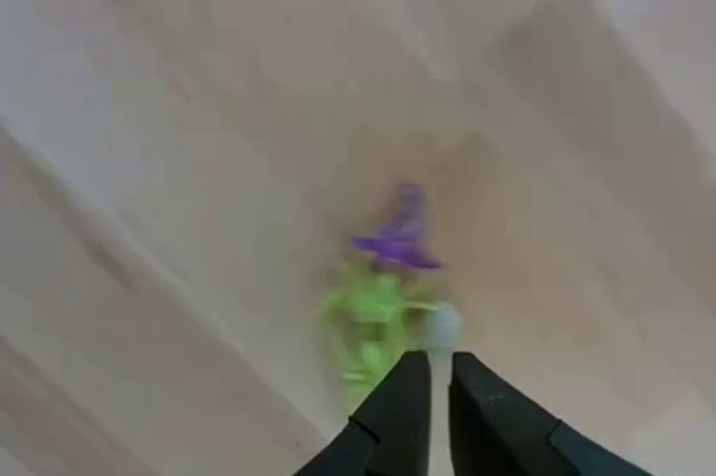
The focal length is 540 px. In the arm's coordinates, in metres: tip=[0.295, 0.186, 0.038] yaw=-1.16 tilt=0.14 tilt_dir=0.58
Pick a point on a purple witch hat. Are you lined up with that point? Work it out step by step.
Purple witch hat: pixel (394, 245)
Going straight down, the gripper lands at: (440, 326)
Offset right in the image ≈ -0.013 m
Offset up in the image ≈ 0.022 m
Image right, in the arm's axes = (cos(yaw), sin(yaw)) = (cos(-1.16), sin(-1.16)) = (0.399, -0.917)
Image up, in the arm's axes = (-sin(yaw), cos(yaw)) = (0.917, 0.399)
Move = offset right * image right + offset up * image up = -0.013 * (0.399, -0.917) + 0.022 * (0.917, 0.399) = (0.015, 0.021) m
Goal = tip + move = (0.295, 0.186) + (0.015, 0.021) = (0.310, 0.207) m
Length of the move = sqrt(0.015^2 + 0.021^2) = 0.026 m
Lined up (within 0.02 m)? 0.026 >= 0.02, so no
